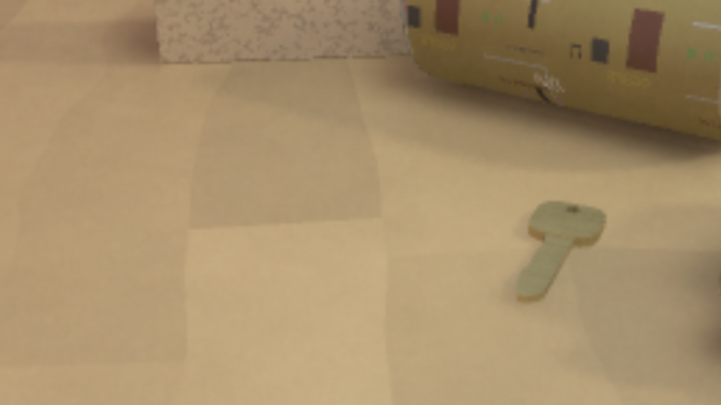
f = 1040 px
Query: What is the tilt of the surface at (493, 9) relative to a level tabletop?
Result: 78°
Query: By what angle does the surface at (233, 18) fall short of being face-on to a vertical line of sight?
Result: 90°
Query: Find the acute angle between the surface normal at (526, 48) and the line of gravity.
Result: 82°
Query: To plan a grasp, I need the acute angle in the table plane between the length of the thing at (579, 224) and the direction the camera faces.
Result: 26°
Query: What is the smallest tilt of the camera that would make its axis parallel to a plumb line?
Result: 63°
